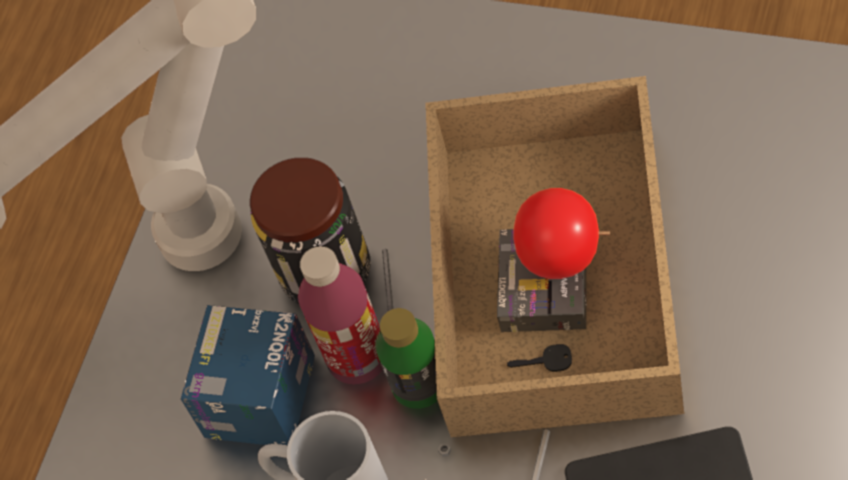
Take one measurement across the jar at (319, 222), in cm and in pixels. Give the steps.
Actual size ≈ 8.5 cm
Edges: (261, 244), (353, 210)
Size in the image = √((353 − 261)² + (244 − 210)²) = 98 px
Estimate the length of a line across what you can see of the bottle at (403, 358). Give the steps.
Actual size ≈ 4.7 cm
Edges: (379, 359), (435, 357)
Size in the image = √((435 − 379)² + (359 − 357)²) = 56 px
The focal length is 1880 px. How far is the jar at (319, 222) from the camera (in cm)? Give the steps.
Distance from the camera = focal length × actual size ÷ size in the image = 1880 × 8.5 ÷ 98 = 163.1 cm
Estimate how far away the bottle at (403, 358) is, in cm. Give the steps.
Distance from the camera = focal length × actual size ÷ size in the image = 1880 × 4.7 ÷ 56 = 157.8 cm
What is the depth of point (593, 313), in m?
1.654
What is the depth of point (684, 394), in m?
1.603
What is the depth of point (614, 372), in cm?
154.1
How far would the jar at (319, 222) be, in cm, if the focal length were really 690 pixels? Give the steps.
Distance from the camera = focal length × actual size ÷ size in the image = 690 × 8.5 ÷ 98 = 59.8 cm
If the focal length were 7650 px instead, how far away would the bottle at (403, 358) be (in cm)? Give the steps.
Distance from the camera = focal length × actual size ÷ size in the image = 7650 × 4.7 ÷ 56 = 642.1 cm
